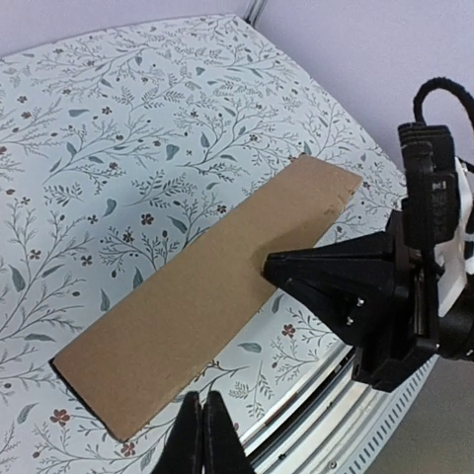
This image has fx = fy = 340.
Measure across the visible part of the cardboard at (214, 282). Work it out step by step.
Real size ≈ 5.9 cm
Endpoints: (184, 250), (248, 319)
Size in pixels = √((248 - 184)² + (319 - 250)²) = 94 px
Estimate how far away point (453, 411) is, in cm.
40.9
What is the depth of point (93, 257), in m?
0.379
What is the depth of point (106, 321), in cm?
17.8
